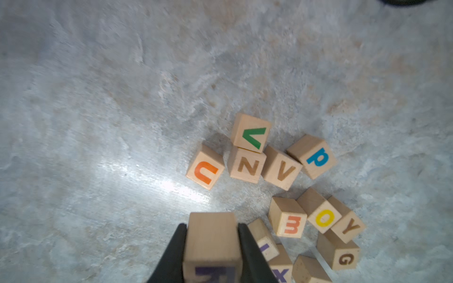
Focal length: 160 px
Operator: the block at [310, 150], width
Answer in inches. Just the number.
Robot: 1.2
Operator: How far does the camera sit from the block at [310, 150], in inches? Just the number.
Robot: 6.2
